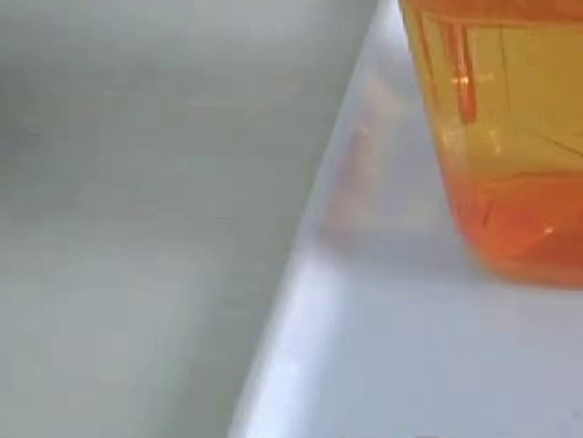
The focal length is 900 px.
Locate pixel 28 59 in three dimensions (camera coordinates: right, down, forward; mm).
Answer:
(-106, -64, 390)

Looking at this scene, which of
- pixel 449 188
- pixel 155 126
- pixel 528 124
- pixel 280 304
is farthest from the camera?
pixel 155 126

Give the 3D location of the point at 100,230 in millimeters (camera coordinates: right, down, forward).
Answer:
(-66, 4, 326)

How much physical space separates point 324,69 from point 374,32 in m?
0.023

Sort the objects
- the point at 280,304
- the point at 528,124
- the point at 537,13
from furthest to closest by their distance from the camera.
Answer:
the point at 280,304 > the point at 528,124 > the point at 537,13

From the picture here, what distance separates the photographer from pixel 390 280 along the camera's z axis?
28.0cm

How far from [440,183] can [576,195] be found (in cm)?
7.5

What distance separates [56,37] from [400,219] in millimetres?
182

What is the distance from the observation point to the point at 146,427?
10.83 inches

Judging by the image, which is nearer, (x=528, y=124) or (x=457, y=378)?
(x=528, y=124)

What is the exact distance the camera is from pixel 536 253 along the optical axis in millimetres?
251

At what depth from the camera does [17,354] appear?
0.998 ft

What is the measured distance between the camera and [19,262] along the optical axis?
1.074 feet

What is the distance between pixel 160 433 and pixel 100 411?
0.074 ft

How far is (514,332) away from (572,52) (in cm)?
10.0

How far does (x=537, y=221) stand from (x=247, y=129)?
13.0cm

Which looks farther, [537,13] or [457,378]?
[457,378]

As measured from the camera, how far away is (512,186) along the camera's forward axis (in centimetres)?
22.8

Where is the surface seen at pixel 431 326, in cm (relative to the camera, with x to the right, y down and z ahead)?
(4.2, 3.2, 26.6)

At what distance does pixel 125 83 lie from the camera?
0.366 meters

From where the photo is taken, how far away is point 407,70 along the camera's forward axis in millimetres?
329

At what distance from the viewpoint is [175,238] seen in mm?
314

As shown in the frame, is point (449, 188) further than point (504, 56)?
Yes
